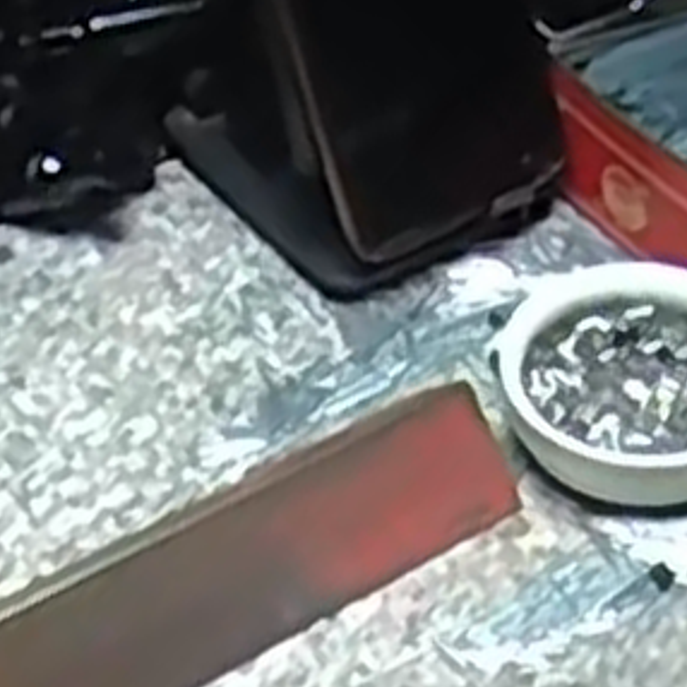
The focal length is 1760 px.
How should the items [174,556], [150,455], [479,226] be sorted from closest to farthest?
1. [174,556]
2. [150,455]
3. [479,226]

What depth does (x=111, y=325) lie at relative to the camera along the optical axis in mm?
516

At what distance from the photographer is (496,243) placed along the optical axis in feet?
1.747

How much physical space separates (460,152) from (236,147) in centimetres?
8.2

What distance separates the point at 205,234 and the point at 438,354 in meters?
0.092

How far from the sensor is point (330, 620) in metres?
0.431

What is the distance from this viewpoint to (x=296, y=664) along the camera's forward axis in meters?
0.423

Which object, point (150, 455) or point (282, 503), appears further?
point (150, 455)

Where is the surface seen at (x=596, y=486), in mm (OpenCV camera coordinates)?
(66, 37, 459)

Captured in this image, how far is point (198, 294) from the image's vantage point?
52.4 cm

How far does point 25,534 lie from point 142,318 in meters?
0.084

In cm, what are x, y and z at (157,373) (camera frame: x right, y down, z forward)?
(-5.2, 0.8, 50.0)

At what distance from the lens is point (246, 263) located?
0.533 metres

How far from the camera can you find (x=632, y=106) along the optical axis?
516mm

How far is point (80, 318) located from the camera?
1.703 feet

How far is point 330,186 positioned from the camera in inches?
19.53

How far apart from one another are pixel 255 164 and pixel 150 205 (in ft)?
0.119

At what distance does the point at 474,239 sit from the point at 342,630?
14.8 cm

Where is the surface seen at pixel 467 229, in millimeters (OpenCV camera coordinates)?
(37, -34, 519)

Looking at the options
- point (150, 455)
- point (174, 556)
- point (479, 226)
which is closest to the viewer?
point (174, 556)

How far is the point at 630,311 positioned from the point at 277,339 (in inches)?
3.98

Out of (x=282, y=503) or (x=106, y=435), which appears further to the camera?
(x=106, y=435)

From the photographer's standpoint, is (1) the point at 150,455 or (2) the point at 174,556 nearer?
(2) the point at 174,556
